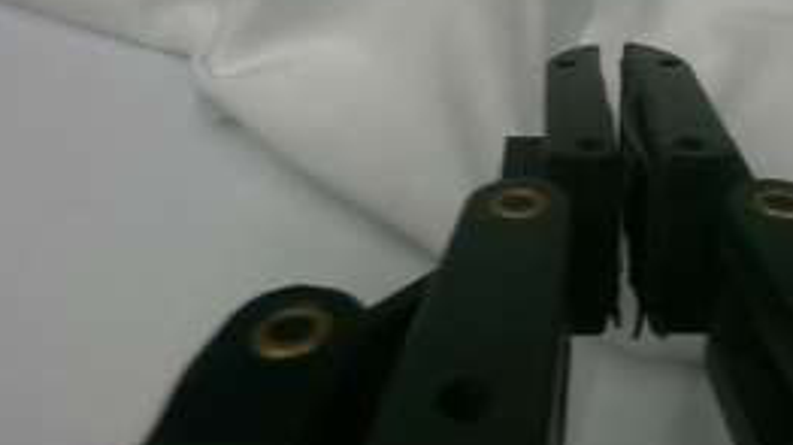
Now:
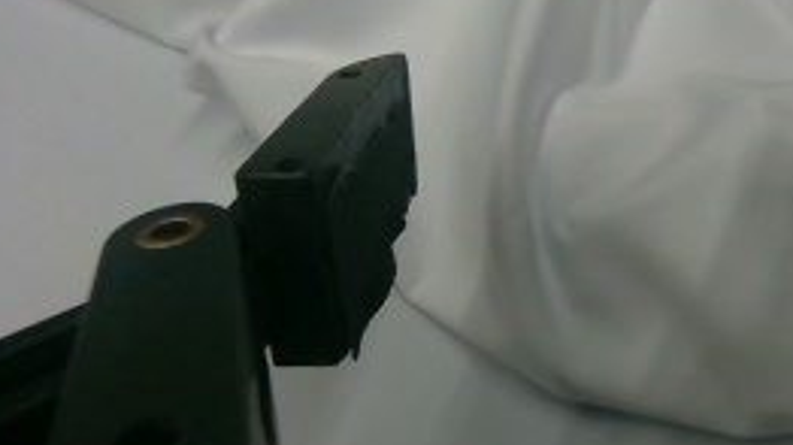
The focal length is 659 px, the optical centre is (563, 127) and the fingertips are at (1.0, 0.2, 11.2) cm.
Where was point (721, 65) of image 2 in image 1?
[749, 0]
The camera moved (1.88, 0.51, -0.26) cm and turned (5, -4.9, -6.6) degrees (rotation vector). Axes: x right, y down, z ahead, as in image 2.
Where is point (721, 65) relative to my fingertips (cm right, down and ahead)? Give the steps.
In image 1: (749, 0)
Lens distortion: small
With the camera's turn undone = (749, 0) rotated by (-5, 4.9, 6.6) degrees = (819, 82)
Parallax in x = 819 - 721 = 98 px
Pixels from centre = 819 - 563 = 256 px
Depth = (focal length * move right - pixels from centre * move ahead) / parallax = (659 * 1.88 - 256 * (-0.26)) / 98 = (1238.92 - (-66.56)) / 98 = 1305.48 / 98 = 13.3 cm
Right of the camera = (x - centre x) * depth / focal length = (721 - 563) * 13.3 / 659 = 3.2 cm
Down from the camera = (y - centre y) * depth / focal length = (65 - 127) * 13.3 / 659 = -1.3 cm
From the fingertips = (right, down, depth) - fingertips = (3.2, -1.3, 13.3) - (1.0, 0.2, 11.2) = (2.2, -1.5, 2.1) cm
Would closing now pinch that exact spot? no
